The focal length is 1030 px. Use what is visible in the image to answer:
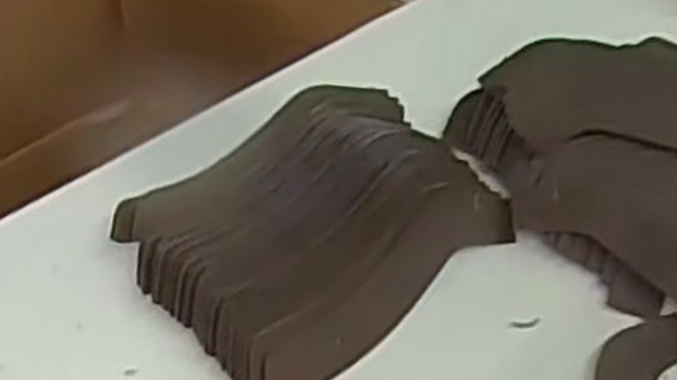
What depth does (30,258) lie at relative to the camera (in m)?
0.51

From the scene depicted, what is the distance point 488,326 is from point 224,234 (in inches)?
5.11

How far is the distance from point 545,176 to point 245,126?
0.16 m

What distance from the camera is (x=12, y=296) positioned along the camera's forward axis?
48.6 centimetres

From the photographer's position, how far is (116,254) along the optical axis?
1.652 feet

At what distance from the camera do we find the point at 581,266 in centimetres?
50.5

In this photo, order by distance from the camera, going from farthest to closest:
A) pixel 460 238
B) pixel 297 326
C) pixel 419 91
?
1. pixel 419 91
2. pixel 460 238
3. pixel 297 326

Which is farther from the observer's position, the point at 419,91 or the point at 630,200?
the point at 419,91

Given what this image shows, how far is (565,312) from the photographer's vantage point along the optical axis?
48.5 cm

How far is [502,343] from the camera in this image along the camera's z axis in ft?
1.54

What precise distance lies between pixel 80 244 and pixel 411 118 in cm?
19.4

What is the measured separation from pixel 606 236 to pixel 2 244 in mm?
298

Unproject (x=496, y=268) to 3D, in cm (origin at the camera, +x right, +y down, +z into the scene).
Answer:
(7.7, 3.9, 50.5)

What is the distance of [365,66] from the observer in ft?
1.99

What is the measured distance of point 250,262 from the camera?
472 millimetres

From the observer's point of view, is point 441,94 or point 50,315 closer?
point 50,315

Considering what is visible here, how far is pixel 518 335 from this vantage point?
475mm

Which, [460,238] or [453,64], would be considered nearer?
[460,238]

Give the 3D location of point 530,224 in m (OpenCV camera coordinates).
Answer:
(0.096, 0.018, 0.521)

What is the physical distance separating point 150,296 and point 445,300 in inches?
5.46

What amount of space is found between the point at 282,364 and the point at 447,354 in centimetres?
7.6

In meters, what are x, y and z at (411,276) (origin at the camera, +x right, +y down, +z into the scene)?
(0.034, 0.041, 0.483)

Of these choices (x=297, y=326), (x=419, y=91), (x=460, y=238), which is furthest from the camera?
(x=419, y=91)
